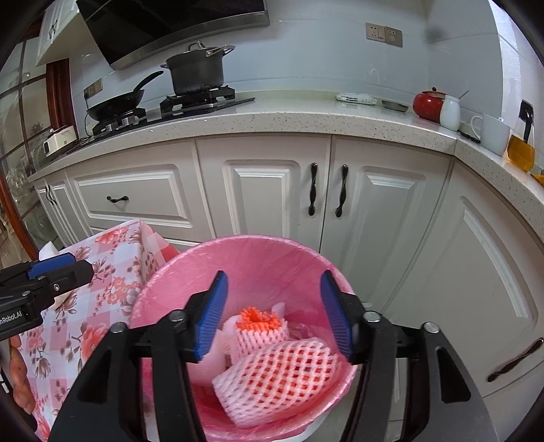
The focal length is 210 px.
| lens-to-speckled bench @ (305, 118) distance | 13.2 inches. |
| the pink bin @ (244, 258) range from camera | 11.3 inches. |
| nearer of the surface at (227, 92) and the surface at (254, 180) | The surface at (254, 180). |
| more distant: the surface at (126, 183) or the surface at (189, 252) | The surface at (126, 183). |
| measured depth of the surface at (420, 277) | 18.8 inches. |
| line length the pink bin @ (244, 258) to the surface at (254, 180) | 9.0 inches. |
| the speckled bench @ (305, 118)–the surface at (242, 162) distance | 6.9 inches. |
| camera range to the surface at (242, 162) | 17.5 inches. |
